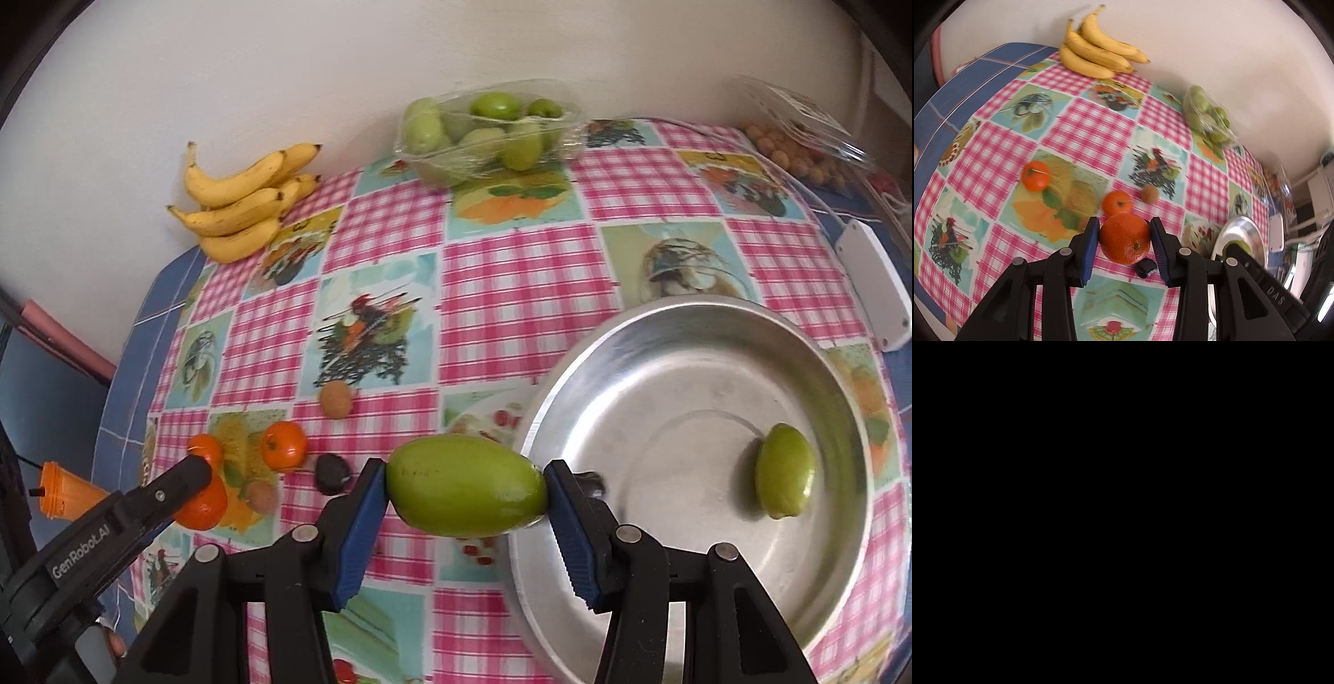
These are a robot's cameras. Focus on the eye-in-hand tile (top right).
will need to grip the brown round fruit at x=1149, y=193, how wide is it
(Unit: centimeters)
2.6 cm
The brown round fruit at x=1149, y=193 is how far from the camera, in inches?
8.5 in
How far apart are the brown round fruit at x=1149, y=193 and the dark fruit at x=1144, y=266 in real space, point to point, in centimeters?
9.6 cm
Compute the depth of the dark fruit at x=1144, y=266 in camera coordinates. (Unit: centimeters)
17.3 cm
